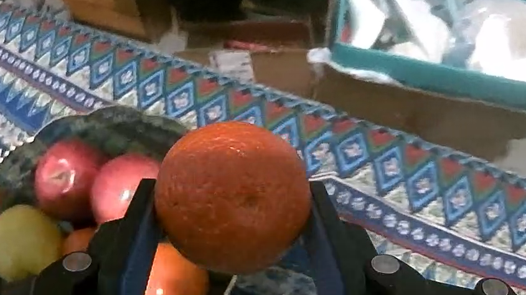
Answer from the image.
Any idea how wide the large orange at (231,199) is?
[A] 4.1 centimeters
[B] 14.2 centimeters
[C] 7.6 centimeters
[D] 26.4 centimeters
A
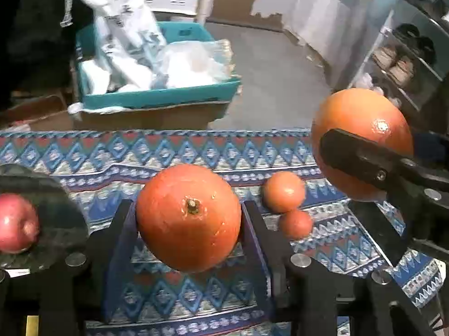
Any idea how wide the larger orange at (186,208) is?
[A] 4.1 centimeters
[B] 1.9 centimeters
A
